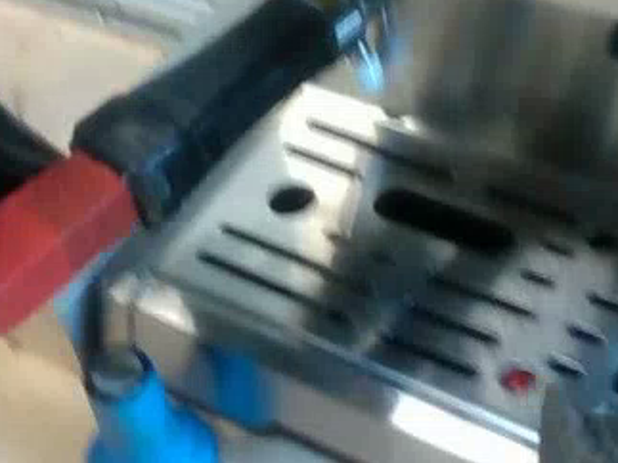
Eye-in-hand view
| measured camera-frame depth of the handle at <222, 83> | 12.6 inches |
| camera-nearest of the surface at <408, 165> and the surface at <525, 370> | the surface at <525, 370> |
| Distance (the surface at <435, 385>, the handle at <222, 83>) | 5.3 inches |
